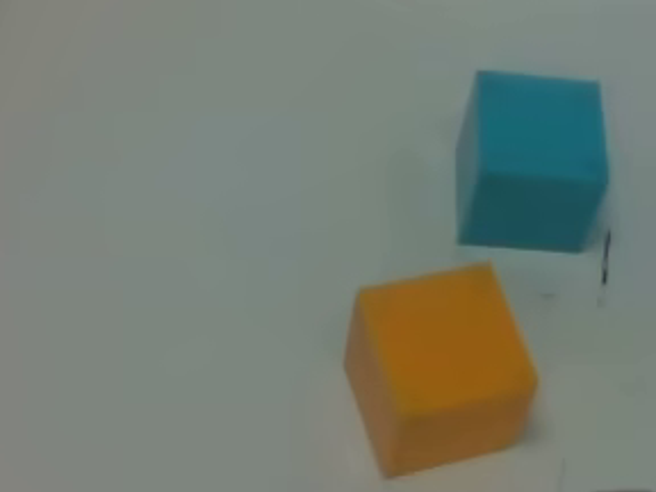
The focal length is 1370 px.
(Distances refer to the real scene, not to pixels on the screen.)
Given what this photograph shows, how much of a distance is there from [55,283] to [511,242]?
0.142 metres

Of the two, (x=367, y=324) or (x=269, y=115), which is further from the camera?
(x=269, y=115)

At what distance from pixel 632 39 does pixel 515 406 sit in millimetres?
189

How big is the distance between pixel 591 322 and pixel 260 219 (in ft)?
0.360

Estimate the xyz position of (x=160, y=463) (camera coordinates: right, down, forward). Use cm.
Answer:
(-4.6, 6.0, 38.5)

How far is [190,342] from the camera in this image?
1.345 ft

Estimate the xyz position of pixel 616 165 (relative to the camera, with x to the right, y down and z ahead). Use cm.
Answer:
(9.9, -2.8, 46.7)

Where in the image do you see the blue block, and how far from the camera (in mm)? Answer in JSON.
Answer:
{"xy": [534, 153], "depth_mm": 413}

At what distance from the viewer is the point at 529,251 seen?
44.0 cm

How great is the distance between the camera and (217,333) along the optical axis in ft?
1.352

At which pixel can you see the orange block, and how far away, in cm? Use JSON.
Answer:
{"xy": [438, 365], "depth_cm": 36.7}

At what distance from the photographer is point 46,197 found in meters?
0.440

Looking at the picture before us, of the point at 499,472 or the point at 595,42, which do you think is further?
the point at 595,42

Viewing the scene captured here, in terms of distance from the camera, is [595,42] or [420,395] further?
[595,42]

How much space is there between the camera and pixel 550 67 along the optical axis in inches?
19.39

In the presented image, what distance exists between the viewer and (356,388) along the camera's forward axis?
0.397 metres

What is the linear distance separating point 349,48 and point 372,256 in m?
0.093

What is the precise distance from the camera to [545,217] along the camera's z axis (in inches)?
16.77

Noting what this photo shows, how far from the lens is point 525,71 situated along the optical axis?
19.32 inches
